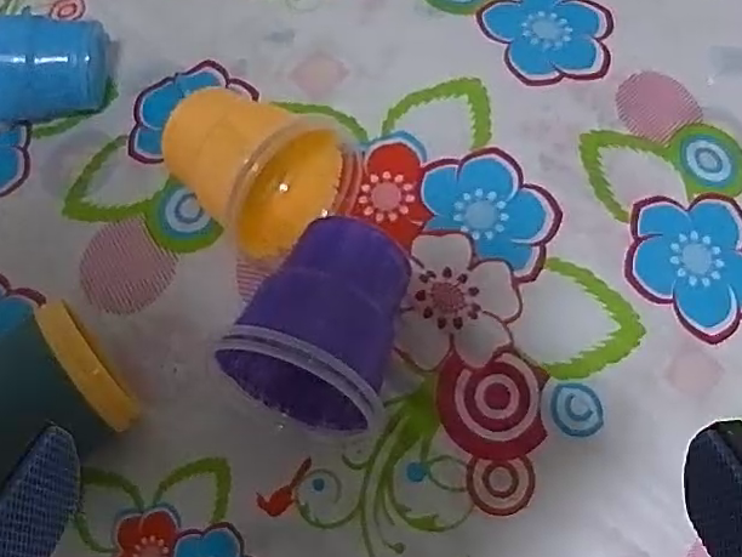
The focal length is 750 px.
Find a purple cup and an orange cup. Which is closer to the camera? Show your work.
Purple cup: pixel (308, 347), depth ≈ 26.7 cm
Orange cup: pixel (213, 149), depth ≈ 33.6 cm
Depths: 26.7 < 33.6
Closer: purple cup
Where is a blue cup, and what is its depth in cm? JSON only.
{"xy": [32, 67], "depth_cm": 38.8}
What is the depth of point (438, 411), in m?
0.325
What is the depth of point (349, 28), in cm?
45.6
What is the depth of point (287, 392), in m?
0.324
